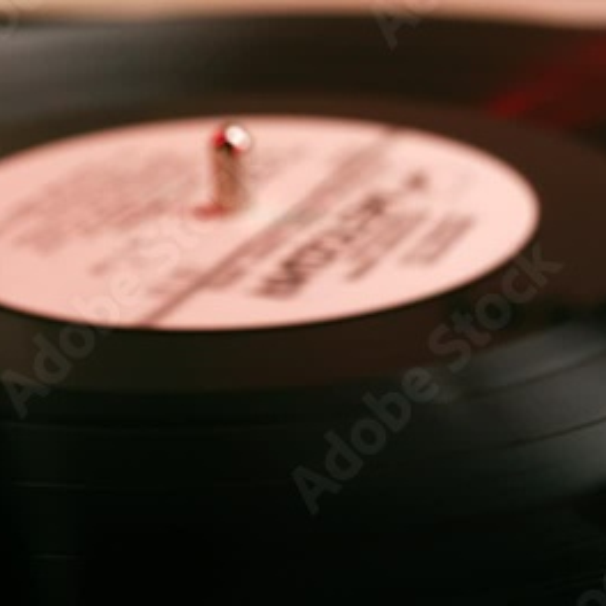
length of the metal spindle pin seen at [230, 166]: 1.4 centimetres
